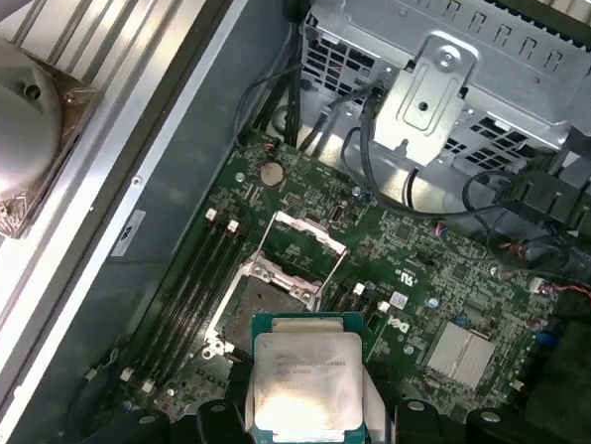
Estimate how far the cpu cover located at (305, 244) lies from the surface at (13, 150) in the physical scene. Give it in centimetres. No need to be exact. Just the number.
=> 25
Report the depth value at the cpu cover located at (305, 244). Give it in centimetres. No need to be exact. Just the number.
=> 34
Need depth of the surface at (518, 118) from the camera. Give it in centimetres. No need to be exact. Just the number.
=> 27
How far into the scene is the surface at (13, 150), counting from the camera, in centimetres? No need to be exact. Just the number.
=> 32
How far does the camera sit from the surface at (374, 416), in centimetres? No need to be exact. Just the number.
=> 13
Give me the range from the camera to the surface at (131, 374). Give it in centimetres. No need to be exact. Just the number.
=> 31
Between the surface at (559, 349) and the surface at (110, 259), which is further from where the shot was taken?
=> surface at (559, 349)
